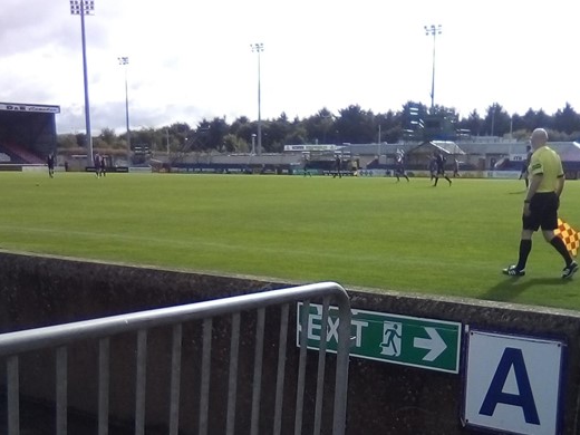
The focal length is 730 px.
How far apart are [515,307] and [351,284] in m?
2.38

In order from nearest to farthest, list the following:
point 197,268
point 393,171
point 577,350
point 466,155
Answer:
1. point 577,350
2. point 197,268
3. point 393,171
4. point 466,155

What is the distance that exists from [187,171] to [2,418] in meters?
71.7

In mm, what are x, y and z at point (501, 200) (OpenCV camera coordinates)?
(7270, -595, 24740)

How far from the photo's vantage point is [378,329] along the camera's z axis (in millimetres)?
6100

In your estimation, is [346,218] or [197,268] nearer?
[197,268]

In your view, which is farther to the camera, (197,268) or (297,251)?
(297,251)

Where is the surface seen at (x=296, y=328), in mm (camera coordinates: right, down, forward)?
(55, 984, 6448)

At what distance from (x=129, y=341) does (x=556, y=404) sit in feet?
12.9

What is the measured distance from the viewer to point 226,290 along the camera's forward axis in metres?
6.98

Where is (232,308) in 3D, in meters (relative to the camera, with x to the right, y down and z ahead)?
(-0.26, 0.41, 3.29)

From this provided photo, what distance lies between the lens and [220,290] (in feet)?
23.0

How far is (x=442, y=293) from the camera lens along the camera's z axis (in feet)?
24.5

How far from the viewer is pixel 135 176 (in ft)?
181

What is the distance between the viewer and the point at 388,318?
6026mm

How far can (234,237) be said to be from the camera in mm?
13043

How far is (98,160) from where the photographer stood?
54.6 m

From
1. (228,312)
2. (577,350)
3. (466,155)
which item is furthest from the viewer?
(466,155)

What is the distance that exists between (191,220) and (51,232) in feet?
12.0

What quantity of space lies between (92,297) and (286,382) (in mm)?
2668

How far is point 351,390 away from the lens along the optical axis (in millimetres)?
6292

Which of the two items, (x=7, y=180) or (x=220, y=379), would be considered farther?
(x=7, y=180)

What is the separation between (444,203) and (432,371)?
17.6 metres
